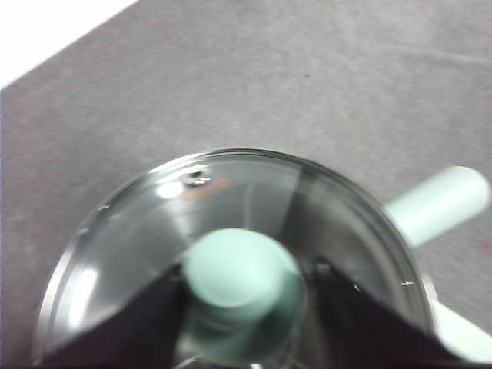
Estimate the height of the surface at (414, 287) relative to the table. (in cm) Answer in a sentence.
Its height is 14.1 centimeters.

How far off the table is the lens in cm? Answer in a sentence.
It's 29.3 centimeters up.

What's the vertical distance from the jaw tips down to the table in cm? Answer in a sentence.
The drop is 17.3 centimeters.

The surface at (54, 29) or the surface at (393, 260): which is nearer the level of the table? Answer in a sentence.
It's the surface at (54, 29).

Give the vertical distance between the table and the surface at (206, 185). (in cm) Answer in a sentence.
It's 13.9 centimeters up.

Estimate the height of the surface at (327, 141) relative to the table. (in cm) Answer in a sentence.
It's 0.0 centimeters up.

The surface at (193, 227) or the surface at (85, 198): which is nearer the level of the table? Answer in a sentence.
It's the surface at (85, 198).

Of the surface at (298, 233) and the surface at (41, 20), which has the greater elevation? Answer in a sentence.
The surface at (298, 233) is higher.

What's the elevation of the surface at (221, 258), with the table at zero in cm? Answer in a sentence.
It's 18.8 centimeters up.

